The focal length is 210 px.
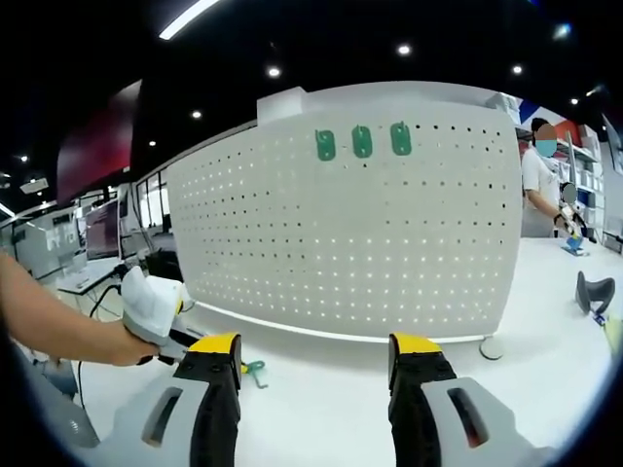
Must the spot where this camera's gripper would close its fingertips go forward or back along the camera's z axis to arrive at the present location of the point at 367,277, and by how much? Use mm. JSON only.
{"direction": "forward", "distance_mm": 164}

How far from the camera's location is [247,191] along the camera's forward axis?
12.87 inches

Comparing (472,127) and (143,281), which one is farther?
(472,127)

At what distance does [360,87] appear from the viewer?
2.209 m

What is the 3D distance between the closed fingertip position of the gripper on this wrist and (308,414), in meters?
0.169

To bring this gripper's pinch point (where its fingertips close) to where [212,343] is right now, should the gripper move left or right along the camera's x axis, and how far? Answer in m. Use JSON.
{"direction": "left", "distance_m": 0.063}

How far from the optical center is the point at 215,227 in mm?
376

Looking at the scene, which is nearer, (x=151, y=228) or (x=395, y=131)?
(x=395, y=131)

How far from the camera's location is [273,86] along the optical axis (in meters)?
2.576

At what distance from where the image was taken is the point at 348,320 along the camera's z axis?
0.321 m

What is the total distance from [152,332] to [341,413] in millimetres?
237

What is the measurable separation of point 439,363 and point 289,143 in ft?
1.007

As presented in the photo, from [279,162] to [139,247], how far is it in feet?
18.582

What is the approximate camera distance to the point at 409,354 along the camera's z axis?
0.075 meters

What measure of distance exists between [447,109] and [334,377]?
1.328ft

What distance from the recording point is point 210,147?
0.334 meters

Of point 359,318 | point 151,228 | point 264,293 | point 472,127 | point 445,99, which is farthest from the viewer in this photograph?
point 151,228

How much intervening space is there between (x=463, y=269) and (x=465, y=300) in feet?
0.178

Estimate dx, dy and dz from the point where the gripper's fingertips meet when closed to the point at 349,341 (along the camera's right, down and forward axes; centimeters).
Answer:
(4.9, 11.8, 19.6)

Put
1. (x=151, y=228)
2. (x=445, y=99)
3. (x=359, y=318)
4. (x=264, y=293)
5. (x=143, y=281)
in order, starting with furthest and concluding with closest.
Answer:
(x=151, y=228)
(x=445, y=99)
(x=264, y=293)
(x=359, y=318)
(x=143, y=281)

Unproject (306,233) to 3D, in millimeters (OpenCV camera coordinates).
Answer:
(-13, -12, 309)

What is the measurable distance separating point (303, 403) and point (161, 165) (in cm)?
659.4

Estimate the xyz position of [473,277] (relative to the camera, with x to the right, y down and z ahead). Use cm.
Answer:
(23.3, 5.4, 23.3)

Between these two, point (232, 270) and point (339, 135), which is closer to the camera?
point (339, 135)

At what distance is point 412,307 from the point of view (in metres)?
0.278

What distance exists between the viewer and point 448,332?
10.41 inches

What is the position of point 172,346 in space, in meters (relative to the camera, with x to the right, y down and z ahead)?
(-0.172, 0.128, 0.180)
